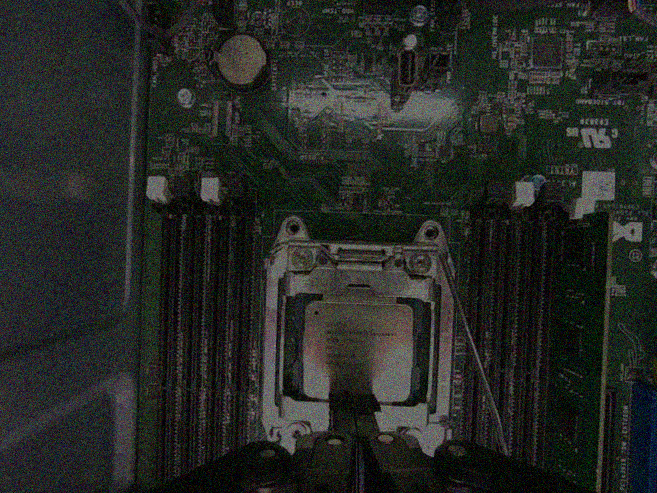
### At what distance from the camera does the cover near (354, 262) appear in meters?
0.159 meters.

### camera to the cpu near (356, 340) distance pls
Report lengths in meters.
0.158 meters.

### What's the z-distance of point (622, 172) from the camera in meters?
0.161 meters.

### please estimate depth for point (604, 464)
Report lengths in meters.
0.153 meters.

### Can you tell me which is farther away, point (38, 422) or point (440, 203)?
Point (440, 203).

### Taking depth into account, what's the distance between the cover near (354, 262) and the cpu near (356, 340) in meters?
0.030 meters.

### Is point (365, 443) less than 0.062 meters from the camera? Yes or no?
No.

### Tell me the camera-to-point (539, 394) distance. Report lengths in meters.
0.159 meters.

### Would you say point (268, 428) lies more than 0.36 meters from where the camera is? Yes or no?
No.

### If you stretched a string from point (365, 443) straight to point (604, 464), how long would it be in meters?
0.106 meters.

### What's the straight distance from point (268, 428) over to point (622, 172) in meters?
0.175 meters.

